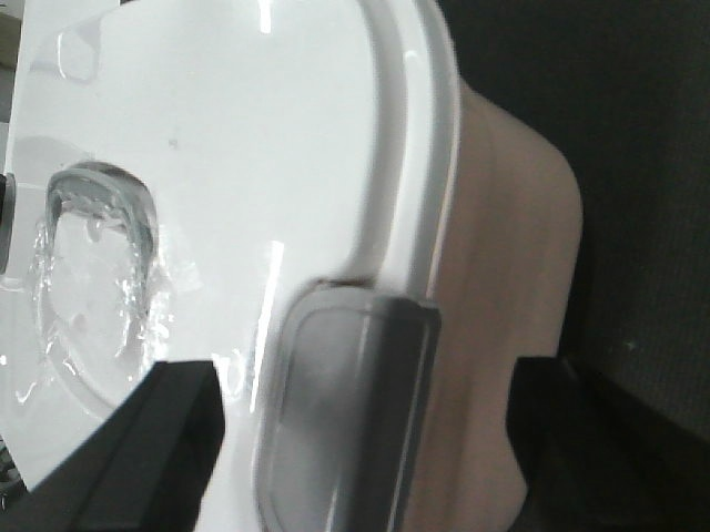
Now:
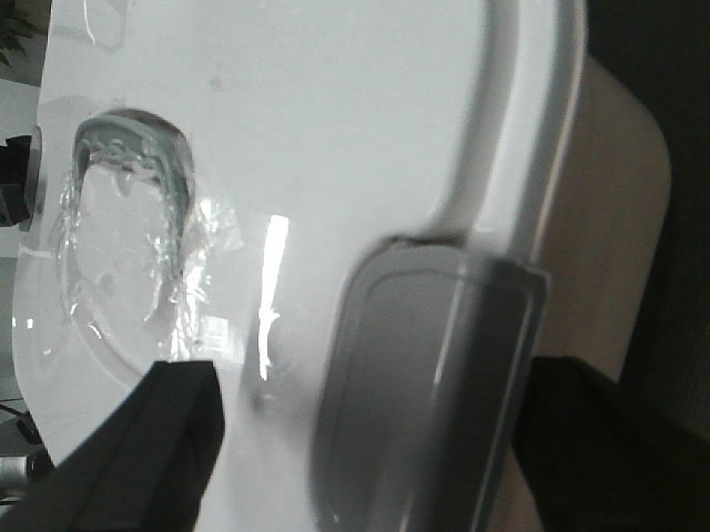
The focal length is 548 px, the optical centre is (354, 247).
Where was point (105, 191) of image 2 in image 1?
[77, 237]
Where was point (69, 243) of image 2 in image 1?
[44, 285]
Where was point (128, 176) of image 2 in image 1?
[97, 224]
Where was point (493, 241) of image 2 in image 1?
[394, 282]
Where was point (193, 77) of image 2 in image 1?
[154, 136]
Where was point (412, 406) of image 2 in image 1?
[334, 422]
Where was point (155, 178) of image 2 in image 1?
[122, 226]
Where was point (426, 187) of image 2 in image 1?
[340, 239]
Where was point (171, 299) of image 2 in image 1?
[139, 336]
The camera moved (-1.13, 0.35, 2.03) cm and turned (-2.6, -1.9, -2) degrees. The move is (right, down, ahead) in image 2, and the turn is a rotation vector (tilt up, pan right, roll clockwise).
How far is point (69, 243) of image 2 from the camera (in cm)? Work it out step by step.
Same point in image 1: (44, 285)
Lens distortion: small
Without the rotation = (44, 285) rotated by (2.6, 1.9, 2) degrees = (67, 249)
Parallax in y = 249 - 243 = 6 px, too small to triangulate
Estimated depth ≈ 25.9 cm
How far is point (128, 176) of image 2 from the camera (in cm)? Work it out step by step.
Same point in image 1: (97, 224)
Lens distortion: small
Without the rotation = (97, 224) rotated by (2.6, 1.9, 2) degrees = (119, 191)
Parallax in y = 191 - 176 = 15 px
Pixels from centre = 191 - 247 = -56 px
Depth = (focal length * move down - pixels from centre * move ahead) / parallax = (548 * 0.35 - (-56) * 2.03) / 15 = (191.8 - (-113.68)) / 15 = 305.48 / 15 = 20.4 cm
